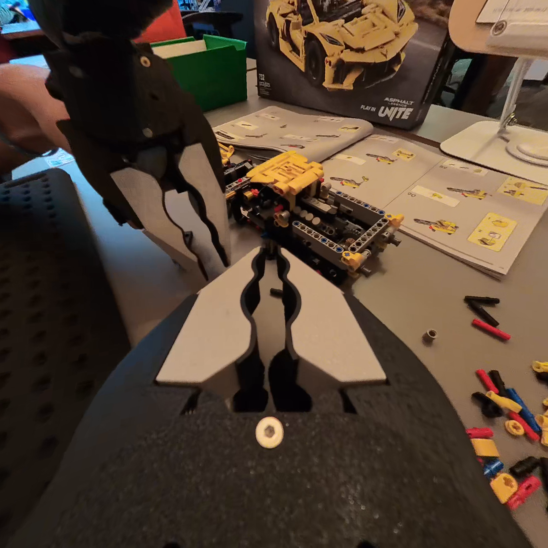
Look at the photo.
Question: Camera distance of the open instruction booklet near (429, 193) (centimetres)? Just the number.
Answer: 29.4

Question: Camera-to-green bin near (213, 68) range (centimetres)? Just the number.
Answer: 48.7

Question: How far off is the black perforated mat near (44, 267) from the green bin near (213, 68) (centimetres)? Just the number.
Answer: 51.2

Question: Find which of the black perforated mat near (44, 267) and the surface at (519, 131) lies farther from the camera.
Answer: surface at (519, 131)

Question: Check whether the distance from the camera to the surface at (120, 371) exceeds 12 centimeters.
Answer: No

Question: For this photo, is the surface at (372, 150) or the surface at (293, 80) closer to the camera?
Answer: surface at (372, 150)

